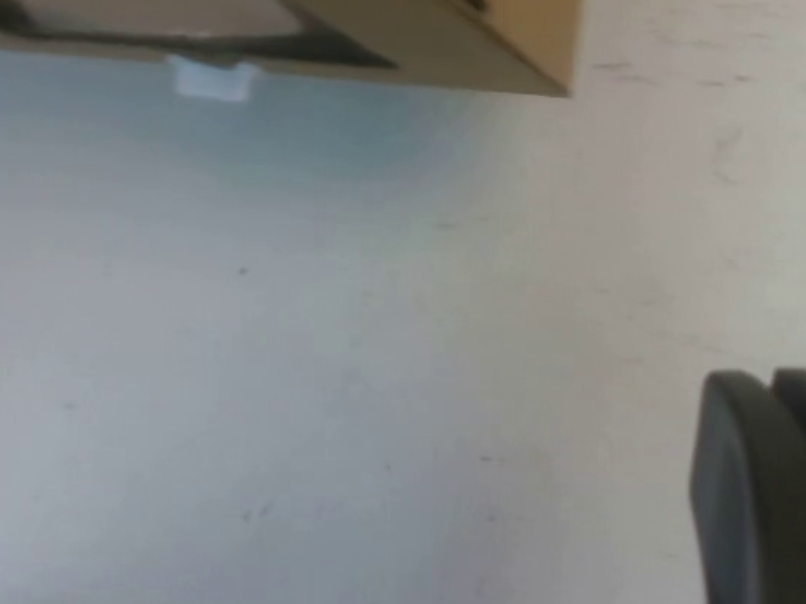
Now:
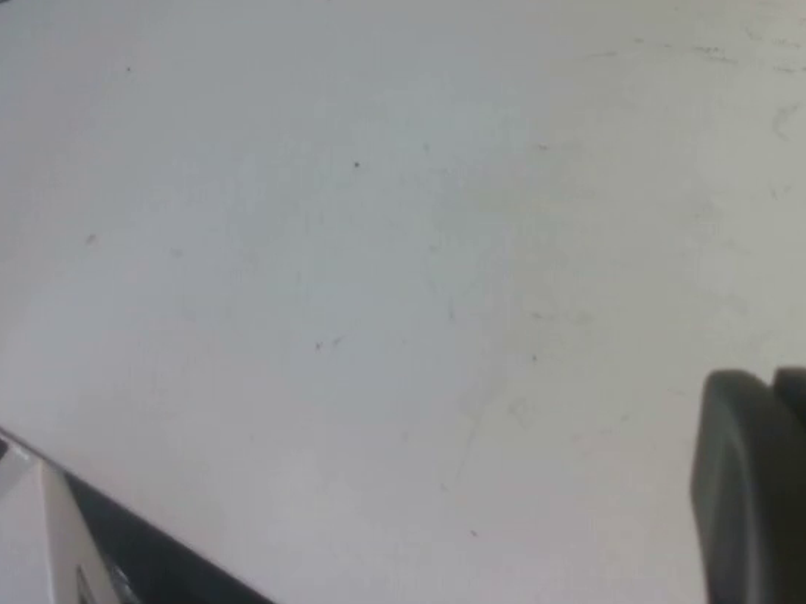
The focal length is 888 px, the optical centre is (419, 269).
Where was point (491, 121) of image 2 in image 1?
[395, 172]
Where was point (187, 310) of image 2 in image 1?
[92, 461]
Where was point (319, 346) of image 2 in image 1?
[243, 498]
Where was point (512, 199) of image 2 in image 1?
[435, 277]
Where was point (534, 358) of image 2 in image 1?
[491, 494]
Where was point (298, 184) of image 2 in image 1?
[188, 283]
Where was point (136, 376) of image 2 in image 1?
[51, 551]
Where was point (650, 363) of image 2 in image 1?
[629, 490]
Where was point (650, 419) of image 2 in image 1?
[639, 569]
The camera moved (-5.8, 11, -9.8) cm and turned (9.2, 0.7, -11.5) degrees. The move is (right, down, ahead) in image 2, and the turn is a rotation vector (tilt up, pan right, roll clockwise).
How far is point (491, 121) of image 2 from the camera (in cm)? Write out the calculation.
Same point in image 1: (395, 172)
Lens distortion: small
Corrected for the turn = (395, 172) rotated by (-9.2, -0.7, 11.5) degrees = (390, 310)
Parallax in y = 310 - 121 = 189 px
Pixels from centre = 310 - 269 = 41 px
Depth = (focal length * move down - pixels from centre * move ahead) / parallax = (888 * 11 - 41 * (-9.8)) / 189 = (9768 - (-401.8)) / 189 = 10169.8 / 189 = 53.8 cm
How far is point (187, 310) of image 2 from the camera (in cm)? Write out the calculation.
Same point in image 1: (92, 461)
Lens distortion: small
Corrected for the turn = (92, 461) rotated by (-9.2, -0.7, 11.5) degrees = (17, 542)
Parallax in y = 542 - 310 = 232 px
Pixels from centre = 542 - 269 = 273 px
Depth = (focal length * move down - pixels from centre * move ahead) / parallax = (888 * 11 - 273 * (-9.8)) / 232 = (9768 - (-2675.4)) / 232 = 12443.4 / 232 = 53.6 cm
